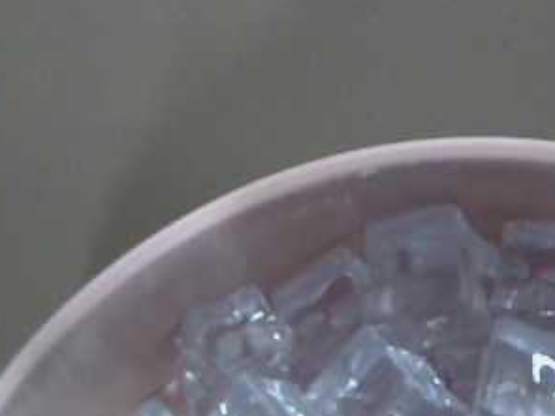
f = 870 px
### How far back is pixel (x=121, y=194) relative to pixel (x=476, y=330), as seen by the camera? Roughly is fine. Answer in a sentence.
My estimate is 65 mm.

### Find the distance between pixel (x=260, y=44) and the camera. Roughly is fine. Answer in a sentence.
Its depth is about 243 mm.

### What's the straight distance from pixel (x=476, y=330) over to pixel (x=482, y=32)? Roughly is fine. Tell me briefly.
88 mm

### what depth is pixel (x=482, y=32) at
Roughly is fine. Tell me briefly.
232 mm or so.

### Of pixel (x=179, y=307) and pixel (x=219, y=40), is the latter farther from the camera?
yep

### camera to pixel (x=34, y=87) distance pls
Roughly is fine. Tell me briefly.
Roughly 254 mm.

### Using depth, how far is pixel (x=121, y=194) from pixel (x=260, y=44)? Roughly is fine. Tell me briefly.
Approximately 57 mm.

